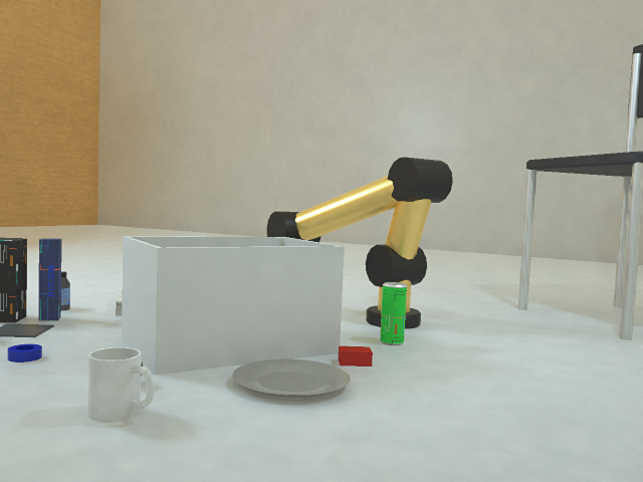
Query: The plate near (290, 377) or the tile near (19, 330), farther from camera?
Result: I think the tile.
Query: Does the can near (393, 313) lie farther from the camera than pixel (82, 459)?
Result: Yes.
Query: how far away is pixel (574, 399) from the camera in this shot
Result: Pixel (574, 399) sits about 96.3 cm away.
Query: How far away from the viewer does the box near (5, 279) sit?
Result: Maybe 130.5 cm.
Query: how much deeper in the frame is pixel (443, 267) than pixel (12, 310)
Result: 160.7 cm, approximately.
